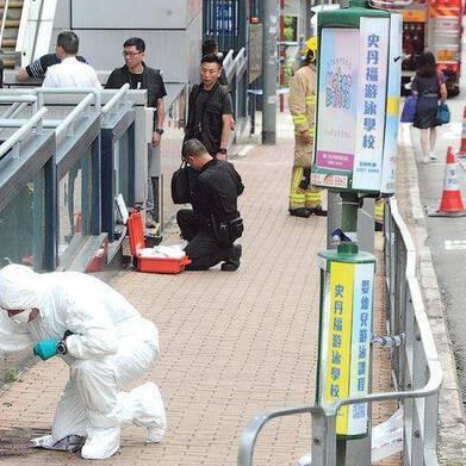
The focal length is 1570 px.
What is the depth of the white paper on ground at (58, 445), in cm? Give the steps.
Edge pixels: (29, 442), (83, 444)
Physical span ≈ 28.5 cm
Apparent span = √((83 - 29)² + (444 - 442)²) = 54 px
Depth = focal length · physical span / apparent span = 1570 · 28.5 / 54 = 828.6 cm
